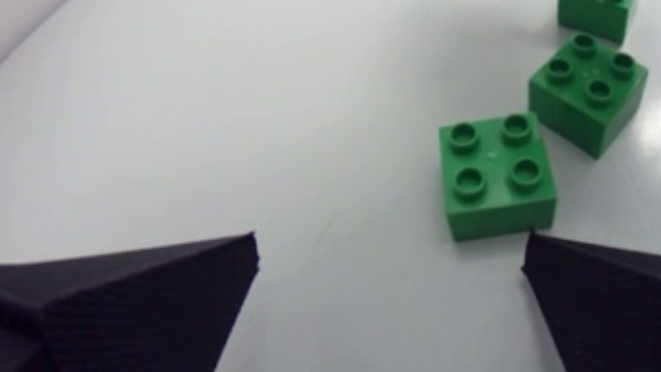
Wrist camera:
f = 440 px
Question: Using depth, how far is point (460, 175) from point (525, 148)? Tell me briefly.
Answer: Roughly 2.2 cm in a straight line.

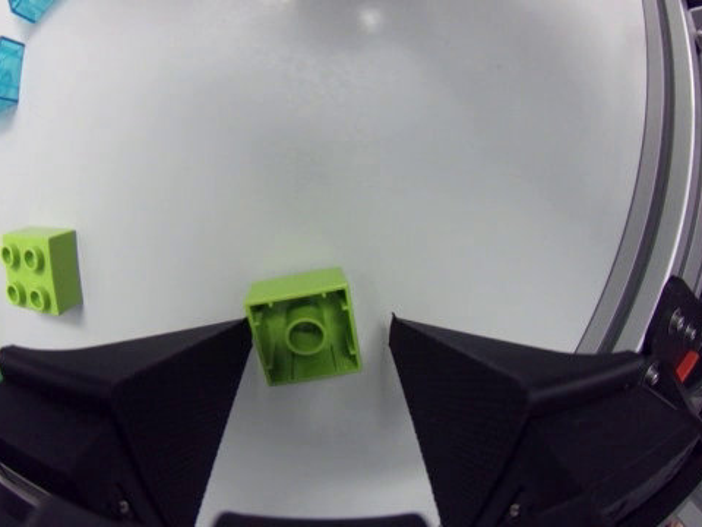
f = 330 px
Question: Using depth, how far is point (193, 271) from point (192, 261)? Tell me briefly.
Answer: Roughly 0.4 cm in a straight line.

